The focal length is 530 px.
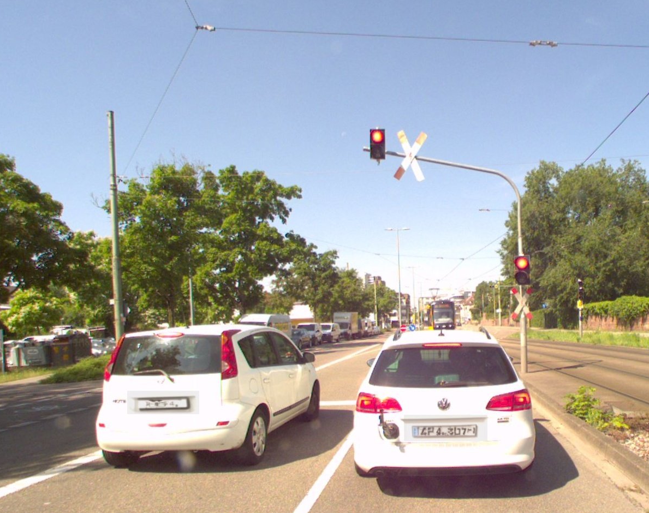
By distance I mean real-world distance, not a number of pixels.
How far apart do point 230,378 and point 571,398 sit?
5.05 meters

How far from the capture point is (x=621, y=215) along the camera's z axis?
50443 millimetres

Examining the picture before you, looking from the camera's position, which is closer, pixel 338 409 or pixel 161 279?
pixel 338 409

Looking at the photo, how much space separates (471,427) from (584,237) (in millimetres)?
52214

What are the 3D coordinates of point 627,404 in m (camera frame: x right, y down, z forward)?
(4.36, 2.08, 6.76)

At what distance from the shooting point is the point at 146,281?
27.0 m

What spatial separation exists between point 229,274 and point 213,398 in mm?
30003

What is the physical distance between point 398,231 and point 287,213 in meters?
15.4

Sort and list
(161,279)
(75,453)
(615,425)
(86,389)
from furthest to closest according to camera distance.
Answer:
(161,279) > (86,389) > (75,453) > (615,425)

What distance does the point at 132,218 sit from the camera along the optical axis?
90.4 feet

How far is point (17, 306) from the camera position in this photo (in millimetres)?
54882

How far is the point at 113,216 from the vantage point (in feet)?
80.0

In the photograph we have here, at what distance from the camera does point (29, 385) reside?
21094 millimetres

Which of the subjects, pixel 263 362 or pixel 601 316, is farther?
pixel 601 316

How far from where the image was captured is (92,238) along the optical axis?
6549 cm

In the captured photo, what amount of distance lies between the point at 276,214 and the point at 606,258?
1256 inches

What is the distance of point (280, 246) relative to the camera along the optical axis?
130 feet

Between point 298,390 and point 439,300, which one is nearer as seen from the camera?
point 298,390

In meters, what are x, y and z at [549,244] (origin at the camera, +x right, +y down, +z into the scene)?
(23.67, -1.39, 52.43)

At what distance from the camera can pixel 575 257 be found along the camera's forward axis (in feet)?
154

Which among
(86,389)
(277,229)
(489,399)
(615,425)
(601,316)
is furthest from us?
(601,316)

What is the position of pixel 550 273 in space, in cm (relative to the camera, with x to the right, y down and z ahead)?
(2244, 147, 4919)

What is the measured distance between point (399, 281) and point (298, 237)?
1293 cm
